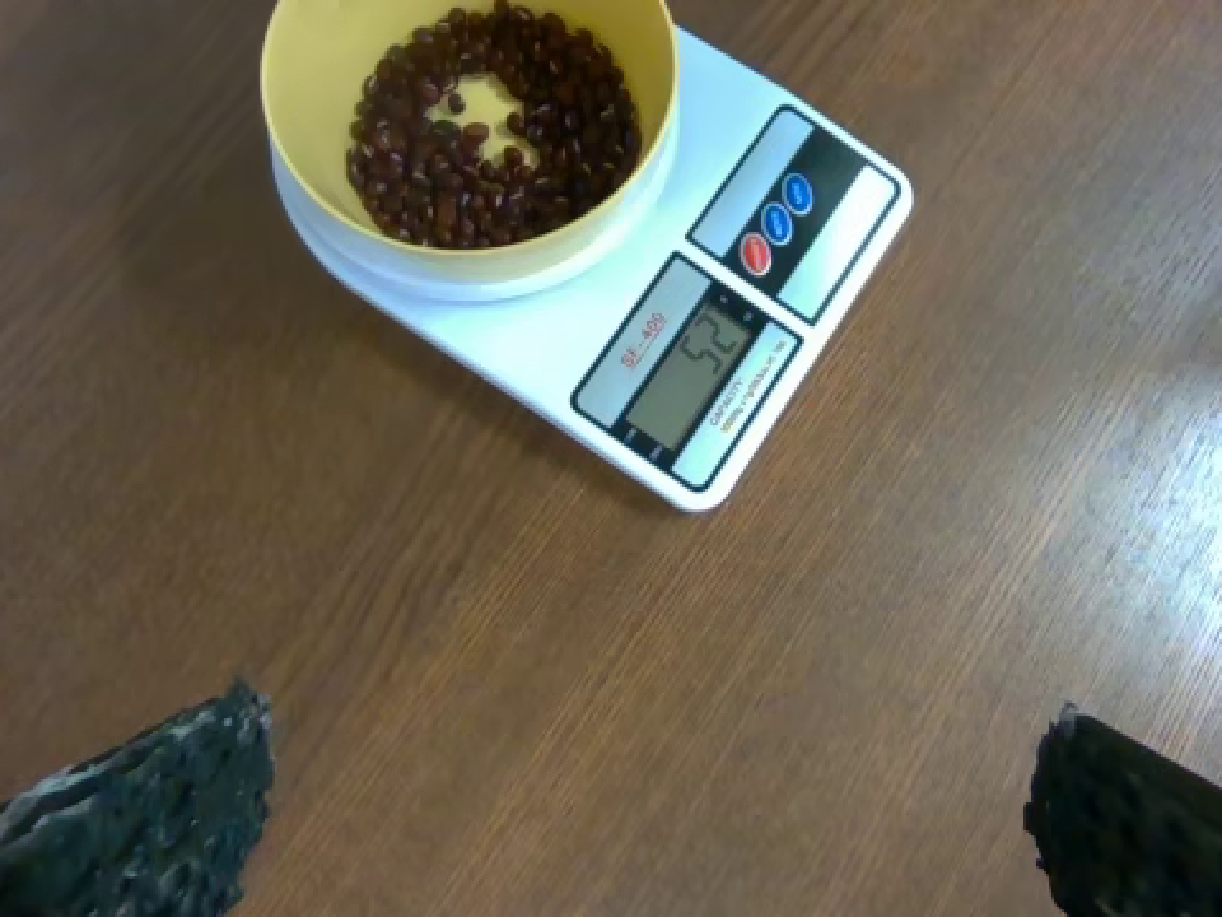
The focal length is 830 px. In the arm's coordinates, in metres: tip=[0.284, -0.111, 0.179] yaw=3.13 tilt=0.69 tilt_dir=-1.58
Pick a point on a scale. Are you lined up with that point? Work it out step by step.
Scale: pixel (716, 357)
Going straight down, the gripper lands at: (664, 692)
Gap right in the image ≈ 0.018 m
Gap up in the image ≈ 0.113 m
Image right, in the arm's axes = (cos(yaw), sin(yaw)) = (cos(3.13), sin(3.13)) = (-1.000, 0.012)
Image up, in the arm's axes = (-sin(yaw), cos(yaw)) = (-0.012, -1.000)
Move = gap right × image right + gap up × image up = 0.018 × (-1.000, 0.012) + 0.113 × (-0.012, -1.000) = (-0.019, -0.113) m
Target = tip + move = (0.284, -0.111) + (-0.019, -0.113) = (0.265, -0.224) m
Length of the move = √((-0.019)² + (-0.113)²) = 0.115 m
Lined up (within 0.02 m)? 0.115 ≥ 0.02, so no
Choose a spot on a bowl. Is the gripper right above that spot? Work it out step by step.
Bowl: pixel (469, 133)
Going straight down, the gripper lands at: (664, 692)
Gap right in the image ≈ -0.066 m
Gap up in the image ≈ 0.180 m
Image right, in the arm's axes = (cos(yaw), sin(yaw)) = (cos(3.13), sin(3.13)) = (-1.000, 0.012)
Image up, in the arm's axes = (-sin(yaw), cos(yaw)) = (-0.012, -1.000)
Move = gap right × image right + gap up × image up = -0.066 × (-1.000, 0.012) + 0.180 × (-0.012, -1.000) = (0.064, -0.181) m
Target = tip + move = (0.284, -0.111) + (0.064, -0.181) = (0.348, -0.292) m
Length of the move = √(0.064² + (-0.181)²) = 0.192 m
Lined up (within 0.02 m)? 0.192 ≥ 0.02, so no
